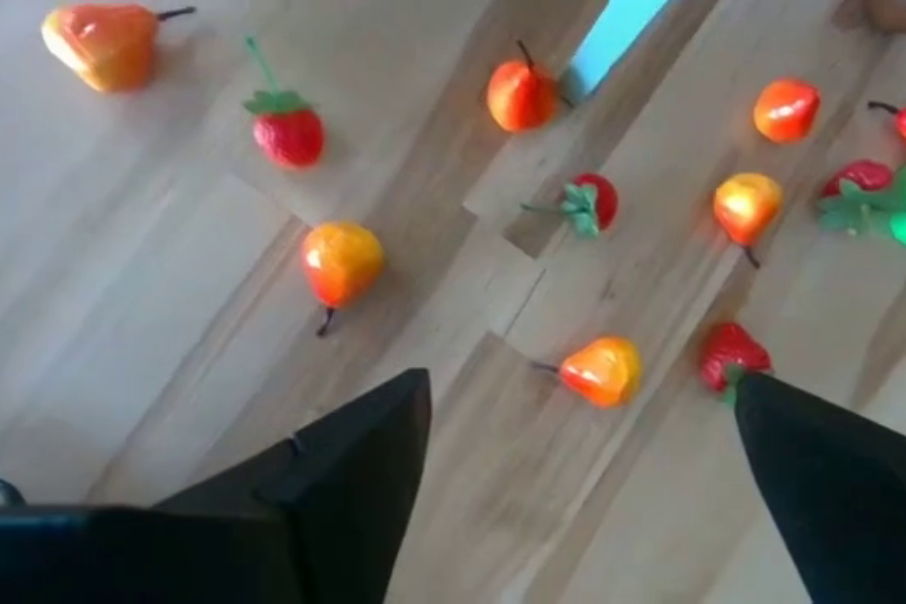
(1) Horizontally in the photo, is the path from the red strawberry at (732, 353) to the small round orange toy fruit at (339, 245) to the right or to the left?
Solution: left
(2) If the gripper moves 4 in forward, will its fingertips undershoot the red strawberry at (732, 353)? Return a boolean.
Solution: true
